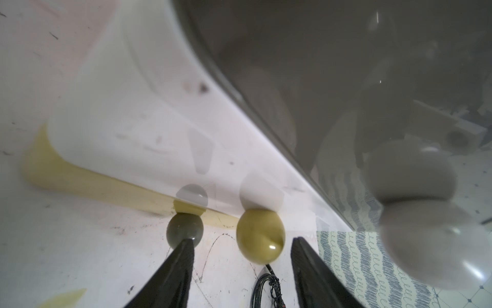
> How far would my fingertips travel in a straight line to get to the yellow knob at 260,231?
From the end effector fingertips to the yellow knob at 260,231 it is 13mm.
